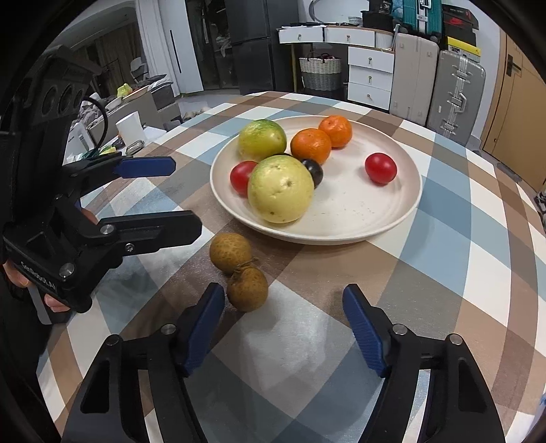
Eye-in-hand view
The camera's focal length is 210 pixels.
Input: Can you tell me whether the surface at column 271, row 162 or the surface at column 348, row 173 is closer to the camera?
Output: The surface at column 271, row 162
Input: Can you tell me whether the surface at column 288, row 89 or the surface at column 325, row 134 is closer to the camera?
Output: The surface at column 325, row 134
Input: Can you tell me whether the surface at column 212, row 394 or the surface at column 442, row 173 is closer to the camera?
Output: The surface at column 212, row 394
